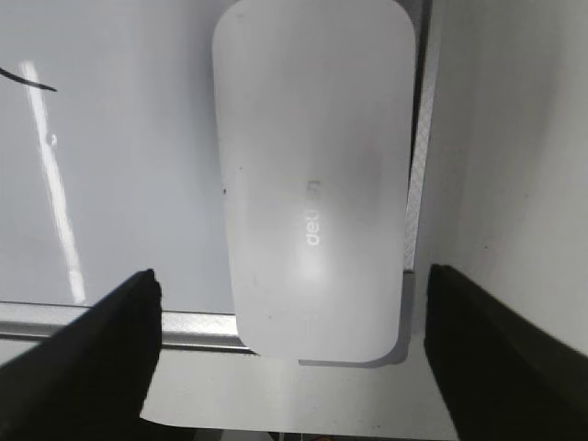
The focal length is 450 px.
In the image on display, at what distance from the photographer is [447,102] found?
0.178 metres

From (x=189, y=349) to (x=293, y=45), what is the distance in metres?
0.156

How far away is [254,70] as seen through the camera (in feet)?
0.474

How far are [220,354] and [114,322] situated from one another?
5.75 inches

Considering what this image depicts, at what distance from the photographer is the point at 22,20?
17.2cm

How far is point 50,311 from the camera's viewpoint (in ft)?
0.695

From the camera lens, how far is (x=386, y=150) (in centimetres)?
14.9

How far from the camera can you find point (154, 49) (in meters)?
0.171

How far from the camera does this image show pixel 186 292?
206 millimetres

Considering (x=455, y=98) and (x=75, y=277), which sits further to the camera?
(x=75, y=277)

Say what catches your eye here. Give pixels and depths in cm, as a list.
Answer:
- eraser [312, 174]: 15.3 cm

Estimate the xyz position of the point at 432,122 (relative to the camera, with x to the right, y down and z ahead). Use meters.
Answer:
(0.054, -0.032, 0.181)

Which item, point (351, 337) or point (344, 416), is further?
point (344, 416)

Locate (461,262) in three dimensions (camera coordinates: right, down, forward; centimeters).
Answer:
(7.4, 2.6, 20.1)

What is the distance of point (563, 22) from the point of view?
166 mm

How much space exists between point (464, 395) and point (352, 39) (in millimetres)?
102

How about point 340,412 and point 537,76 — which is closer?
point 537,76

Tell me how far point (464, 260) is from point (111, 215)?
0.156m
